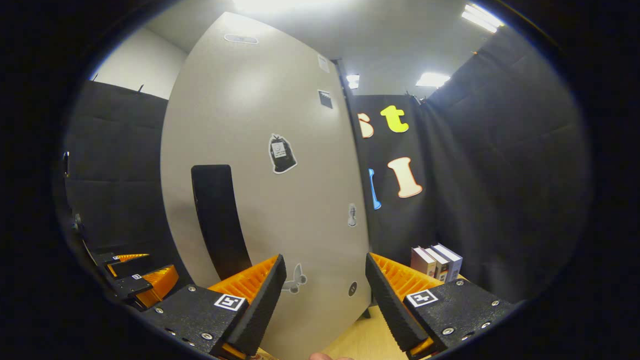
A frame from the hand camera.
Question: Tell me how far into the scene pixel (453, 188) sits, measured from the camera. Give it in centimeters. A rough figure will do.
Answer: 82 centimeters

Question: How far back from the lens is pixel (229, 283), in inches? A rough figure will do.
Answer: 3 inches

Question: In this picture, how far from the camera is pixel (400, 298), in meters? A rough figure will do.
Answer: 0.07 meters

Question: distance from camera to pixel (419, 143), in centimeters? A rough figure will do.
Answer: 106 centimeters

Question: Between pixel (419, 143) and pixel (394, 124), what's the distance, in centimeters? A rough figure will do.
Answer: 25 centimeters

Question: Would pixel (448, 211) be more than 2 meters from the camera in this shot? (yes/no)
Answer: no

